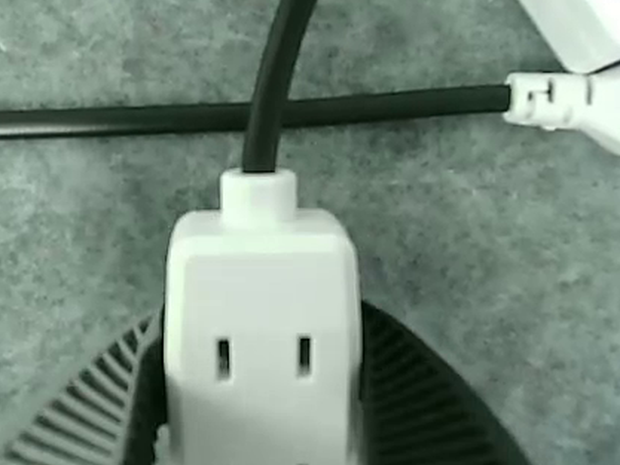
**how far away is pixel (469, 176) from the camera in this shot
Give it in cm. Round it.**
14

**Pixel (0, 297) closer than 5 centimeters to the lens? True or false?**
False

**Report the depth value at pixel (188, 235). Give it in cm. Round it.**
10

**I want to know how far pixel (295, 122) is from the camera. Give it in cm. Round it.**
13

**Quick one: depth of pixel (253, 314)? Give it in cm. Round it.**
10

